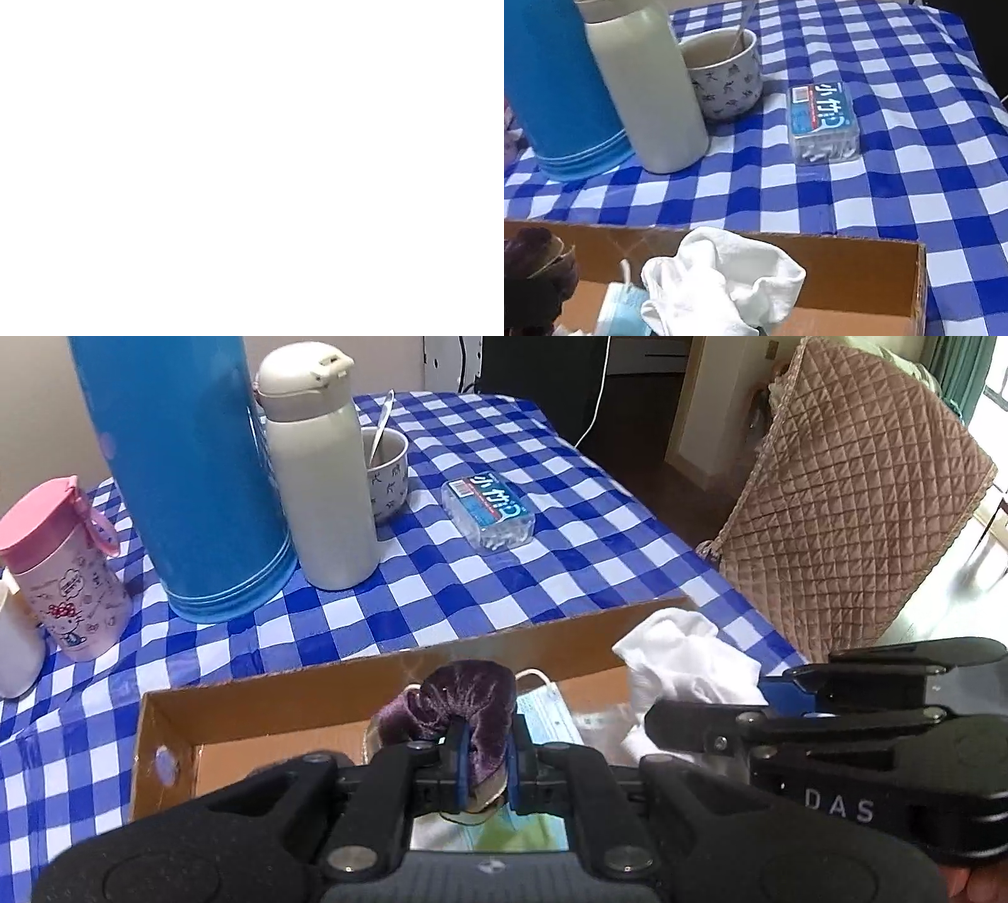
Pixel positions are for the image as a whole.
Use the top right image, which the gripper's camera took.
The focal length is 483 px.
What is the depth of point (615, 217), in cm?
39.5
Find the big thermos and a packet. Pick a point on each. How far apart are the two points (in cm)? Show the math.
Big thermos: pixel (518, 22), depth ≈ 35.3 cm
Packet: pixel (823, 132), depth ≈ 36.2 cm
Difference across the image ≈ 26.5 cm
Depth difference = 36.2 - 35.3 = 0.9 cm
Total distance = √(difference across the image² + depth difference²) = √(26.5² + 0.9²) = 26.5 cm
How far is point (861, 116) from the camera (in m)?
0.402
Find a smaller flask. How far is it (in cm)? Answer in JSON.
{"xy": [640, 74], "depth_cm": 35.9}
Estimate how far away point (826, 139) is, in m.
0.366
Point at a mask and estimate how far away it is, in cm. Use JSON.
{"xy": [620, 321], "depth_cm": 27.8}
